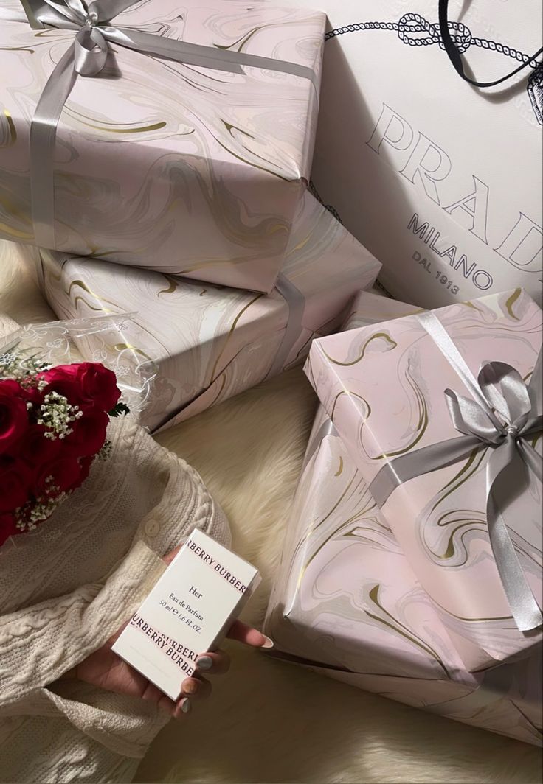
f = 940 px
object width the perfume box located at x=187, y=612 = 63 millimeters.
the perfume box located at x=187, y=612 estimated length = 115 millimeters.
